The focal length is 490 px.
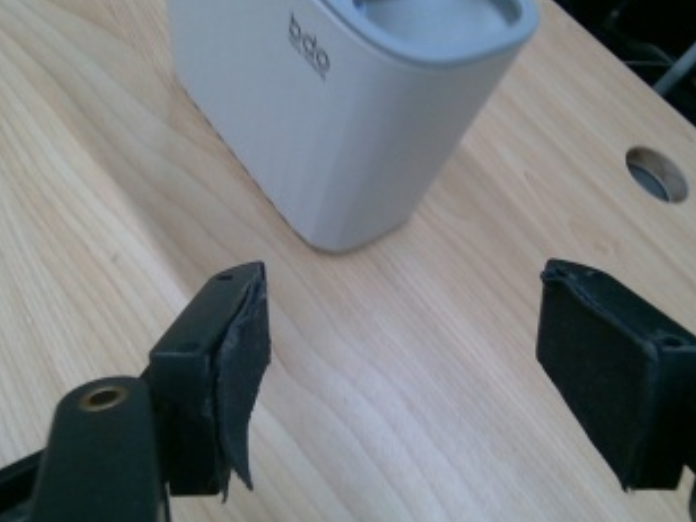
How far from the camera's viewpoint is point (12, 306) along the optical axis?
18.3cm

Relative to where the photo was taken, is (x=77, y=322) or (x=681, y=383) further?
(x=77, y=322)

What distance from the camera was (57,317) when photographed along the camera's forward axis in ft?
0.61

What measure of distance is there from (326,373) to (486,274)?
10.0 cm

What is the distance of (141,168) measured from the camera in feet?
0.74

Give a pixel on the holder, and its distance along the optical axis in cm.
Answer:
[360,100], 15.0 cm

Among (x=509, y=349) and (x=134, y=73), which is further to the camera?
(x=134, y=73)

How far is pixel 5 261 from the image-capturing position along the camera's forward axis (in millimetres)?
190

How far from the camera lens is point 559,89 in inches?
13.87

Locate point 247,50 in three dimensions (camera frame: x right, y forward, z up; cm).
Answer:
(-3.7, 18.2, 7.8)

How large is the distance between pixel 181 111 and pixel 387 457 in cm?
19.1

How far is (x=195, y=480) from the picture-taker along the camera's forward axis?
0.07 m

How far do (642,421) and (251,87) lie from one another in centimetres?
17.3

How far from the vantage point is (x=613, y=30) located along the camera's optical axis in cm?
186.3

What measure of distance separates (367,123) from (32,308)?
140 mm

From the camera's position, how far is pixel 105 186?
217mm

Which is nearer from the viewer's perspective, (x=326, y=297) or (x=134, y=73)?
(x=326, y=297)

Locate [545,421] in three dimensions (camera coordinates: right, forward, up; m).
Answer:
(0.088, 0.214, -0.071)
